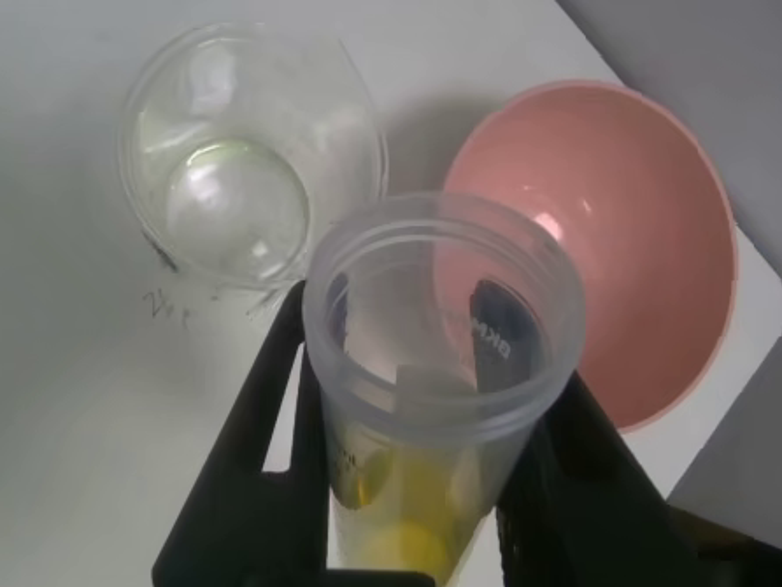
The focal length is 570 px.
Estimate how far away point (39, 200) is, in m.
0.25
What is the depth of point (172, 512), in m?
0.26
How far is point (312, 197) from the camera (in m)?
0.28
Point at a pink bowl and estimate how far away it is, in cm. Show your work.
Pixel: (581, 156)
Opposite edges: (521, 95), (710, 359)
Size in the image = √((710 − 521)² + (359 − 95)²) = 325 px
Physical size ≈ 14.3 cm
Distance from the camera = focal length × physical size ÷ size in the image = 570 × 14.3 ÷ 325 = 25.1 cm
